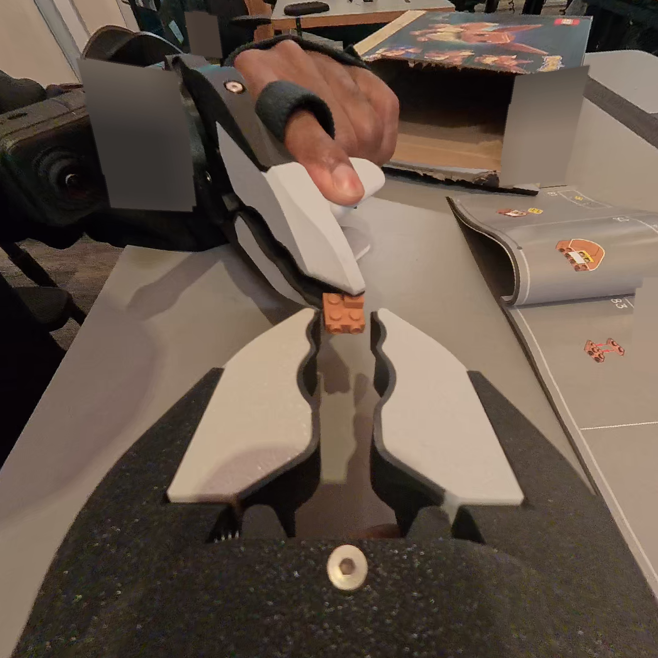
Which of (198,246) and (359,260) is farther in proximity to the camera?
(198,246)

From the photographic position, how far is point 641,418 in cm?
17.6

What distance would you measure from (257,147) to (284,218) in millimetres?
27

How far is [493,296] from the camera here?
0.246 meters

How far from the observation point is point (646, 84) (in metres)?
0.478

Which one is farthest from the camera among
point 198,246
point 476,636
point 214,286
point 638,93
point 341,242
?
point 638,93

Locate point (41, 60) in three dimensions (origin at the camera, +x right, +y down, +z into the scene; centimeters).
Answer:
(-180.1, -168.5, 224.9)

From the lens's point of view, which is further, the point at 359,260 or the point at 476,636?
the point at 359,260

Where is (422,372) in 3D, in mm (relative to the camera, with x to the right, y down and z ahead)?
(27, 12, 93)

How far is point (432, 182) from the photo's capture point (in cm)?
35.4

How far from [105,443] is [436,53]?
479 millimetres

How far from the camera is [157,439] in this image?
7.5 centimetres

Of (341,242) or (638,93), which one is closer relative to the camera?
(341,242)

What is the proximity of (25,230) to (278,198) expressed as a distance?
1.037ft

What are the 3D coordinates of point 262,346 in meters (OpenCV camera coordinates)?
(-0.020, 0.006, 0.105)

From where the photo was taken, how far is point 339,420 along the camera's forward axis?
196 mm

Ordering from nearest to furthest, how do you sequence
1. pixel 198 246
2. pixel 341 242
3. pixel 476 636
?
pixel 476 636, pixel 341 242, pixel 198 246

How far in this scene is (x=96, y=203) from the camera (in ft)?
0.585

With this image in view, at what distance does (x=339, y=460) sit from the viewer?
0.596 ft

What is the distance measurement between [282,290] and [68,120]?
116 mm

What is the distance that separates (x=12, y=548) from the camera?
17.0 centimetres

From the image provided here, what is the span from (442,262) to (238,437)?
0.799 feet

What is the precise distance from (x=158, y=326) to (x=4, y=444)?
0.364 ft
